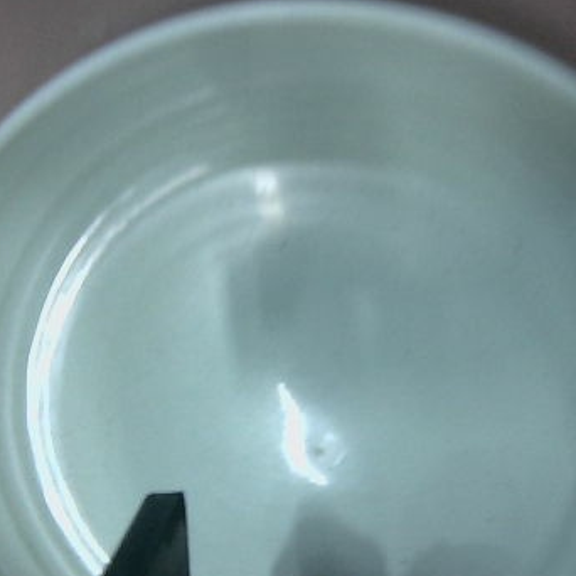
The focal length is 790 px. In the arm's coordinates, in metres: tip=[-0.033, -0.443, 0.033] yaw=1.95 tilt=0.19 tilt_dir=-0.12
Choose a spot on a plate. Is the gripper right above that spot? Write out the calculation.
Plate: pixel (330, 268)
Going straight down, the gripper lands at: (409, 435)
Gap right in the picture ≈ -0.019 m
Gap up in the picture ≈ 0.042 m
Picture right, in the arm's axes = (cos(yaw), sin(yaw)) = (cos(1.95), sin(1.95)) = (-0.370, 0.929)
Picture up, in the arm's axes = (-sin(yaw), cos(yaw)) = (-0.929, -0.370)
Move = gap right × picture right + gap up × picture up = -0.019 × (-0.370, 0.929) + 0.042 × (-0.929, -0.370) = (-0.032, -0.033) m
Target = tip + move = (-0.033, -0.443) + (-0.032, -0.033) = (-0.065, -0.476) m
Length of the move = √((-0.032)² + (-0.033)²) = 0.046 m
Lined up (within 0.02 m)? 0.046 ≥ 0.02, so no
